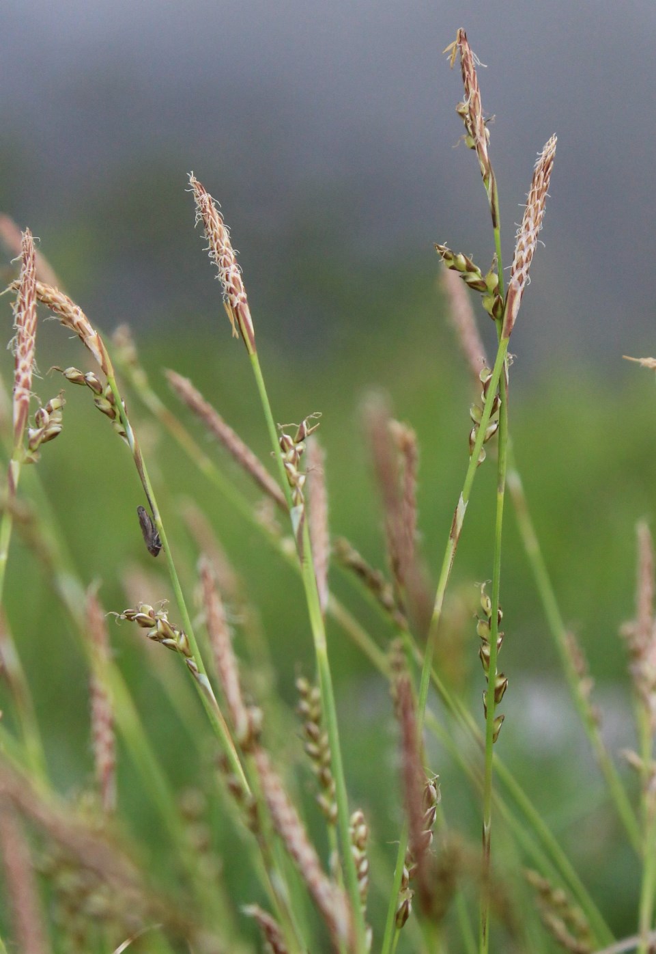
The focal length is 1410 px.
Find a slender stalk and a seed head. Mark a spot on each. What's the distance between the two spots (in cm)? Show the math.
Slender stalk: at (181, 601), depth ~ 11.8 cm
Seed head: at (529, 235), depth ~ 11.3 cm
Offset across the image ~ 4.1 cm
Depth offset = 11.8 - 11.3 = 0.5 cm
Total distance = sqrt(offset across the image**2 + depth offset**2) = sqrt(4.1**2 + 0.5**2) = 4.1 cm
